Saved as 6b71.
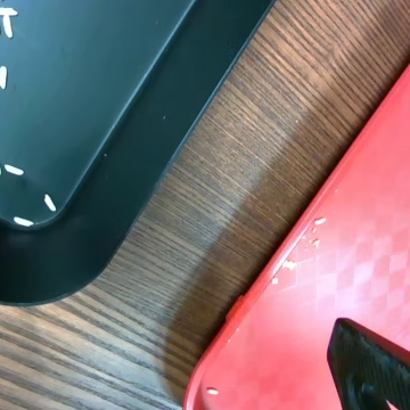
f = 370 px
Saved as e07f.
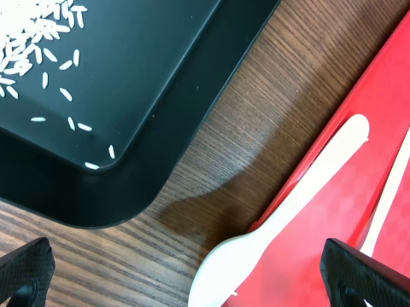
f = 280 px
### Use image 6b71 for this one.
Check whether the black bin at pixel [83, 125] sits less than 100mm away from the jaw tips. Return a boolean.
True

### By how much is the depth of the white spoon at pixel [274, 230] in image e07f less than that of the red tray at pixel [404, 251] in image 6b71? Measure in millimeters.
50mm

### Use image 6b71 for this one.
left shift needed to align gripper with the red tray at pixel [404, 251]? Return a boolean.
False

